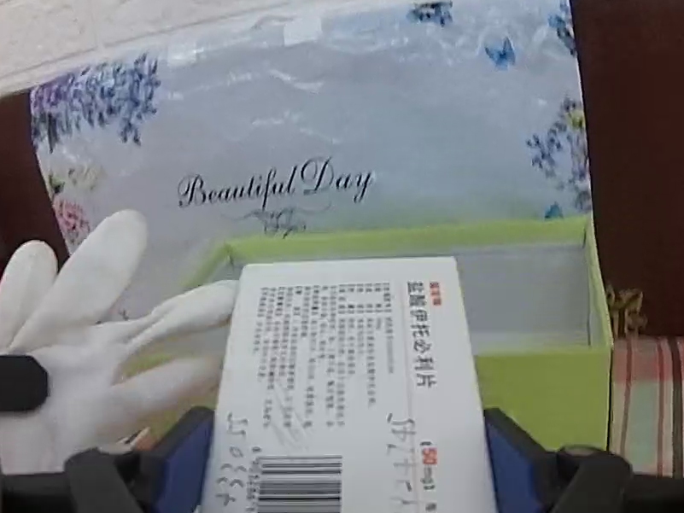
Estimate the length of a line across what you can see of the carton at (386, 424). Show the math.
Physical size ≈ 5.8 cm
Endpoints: (215, 419), (485, 428)
Apparent size = √((485 − 215)² + (428 − 419)²) = 270 px
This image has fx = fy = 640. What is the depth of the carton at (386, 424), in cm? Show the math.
Depth = focal length × physical size ÷ apparent size = 640 × 5.8 ÷ 270 = 13.7 cm
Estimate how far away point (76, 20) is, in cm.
51.5
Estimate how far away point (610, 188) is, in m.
0.400
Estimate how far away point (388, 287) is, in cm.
16.7
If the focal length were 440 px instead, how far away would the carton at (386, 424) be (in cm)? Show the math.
Depth = focal length × physical size ÷ apparent size = 440 × 5.8 ÷ 270 = 9.5 cm
